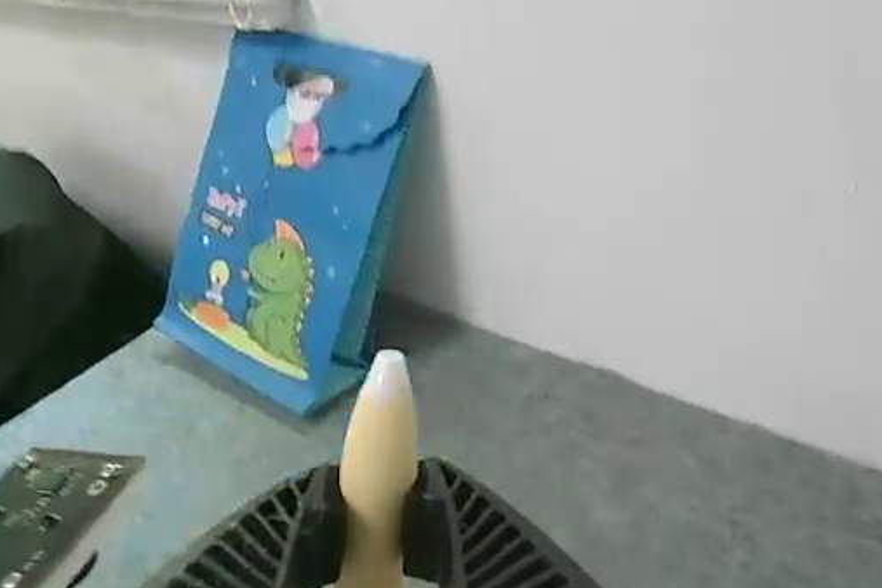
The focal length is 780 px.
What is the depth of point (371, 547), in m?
0.12
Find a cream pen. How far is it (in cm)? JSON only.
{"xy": [380, 449], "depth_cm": 12.1}
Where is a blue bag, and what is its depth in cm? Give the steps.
Pixel: (282, 240)
Edges: (251, 385), (330, 43)
Span in the image = √((330 - 251)² + (385 - 43)²) = 351 px
Physical span ≈ 27.9 cm
Distance = focal length · physical span / span in the image = 780 · 27.9 / 351 = 62.0 cm
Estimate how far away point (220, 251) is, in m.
0.69
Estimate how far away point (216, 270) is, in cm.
68.8
